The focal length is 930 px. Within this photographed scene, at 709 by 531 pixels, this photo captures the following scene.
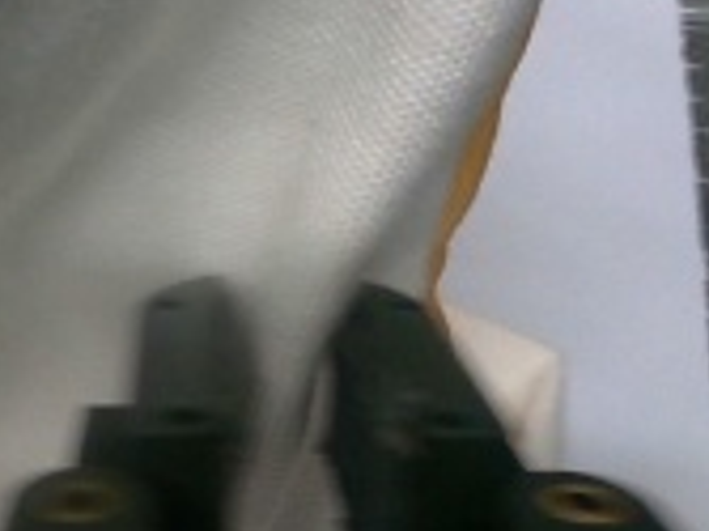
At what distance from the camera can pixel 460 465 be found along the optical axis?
0.078 metres

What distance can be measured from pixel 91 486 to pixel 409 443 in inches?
1.04

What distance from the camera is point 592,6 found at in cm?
30.0

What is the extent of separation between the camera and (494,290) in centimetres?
23.8

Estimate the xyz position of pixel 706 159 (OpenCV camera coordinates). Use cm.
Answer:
(38.2, -11.6, 111.9)

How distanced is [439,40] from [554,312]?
0.139 m

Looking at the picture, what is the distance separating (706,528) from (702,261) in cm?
6.9

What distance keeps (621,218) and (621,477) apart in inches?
2.82

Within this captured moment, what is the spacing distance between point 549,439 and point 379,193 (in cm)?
11.9

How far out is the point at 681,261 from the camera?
24.2cm

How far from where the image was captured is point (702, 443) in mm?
213

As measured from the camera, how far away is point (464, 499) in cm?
7.8

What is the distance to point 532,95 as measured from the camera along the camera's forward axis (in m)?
0.278

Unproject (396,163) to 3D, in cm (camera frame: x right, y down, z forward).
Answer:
(0.4, -1.1, 10.5)

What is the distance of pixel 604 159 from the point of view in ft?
0.863

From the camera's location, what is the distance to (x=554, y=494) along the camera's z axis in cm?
7.5

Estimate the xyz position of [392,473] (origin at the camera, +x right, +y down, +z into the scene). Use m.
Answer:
(0.003, 0.017, 0.078)
